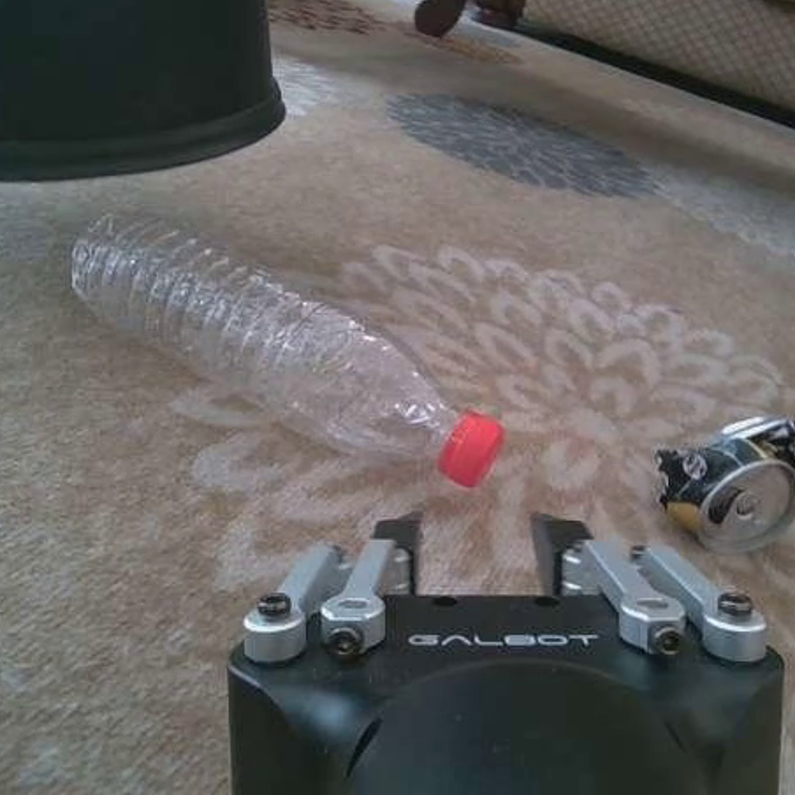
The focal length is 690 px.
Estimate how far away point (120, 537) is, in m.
0.260
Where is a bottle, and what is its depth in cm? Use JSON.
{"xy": [287, 350], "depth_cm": 30.1}
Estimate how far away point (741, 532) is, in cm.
33.4
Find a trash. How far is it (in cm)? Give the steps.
Pixel: (732, 488)
Edge pixels: (724, 428), (765, 545)
Size in the image = √((765 - 724)² + (545 - 428)²) = 124 px
Actual size ≈ 6.3 cm
Distance from the camera = focal length × actual size / size in the image = 690 × 6.3 / 124 = 35.1 cm
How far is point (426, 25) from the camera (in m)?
1.516
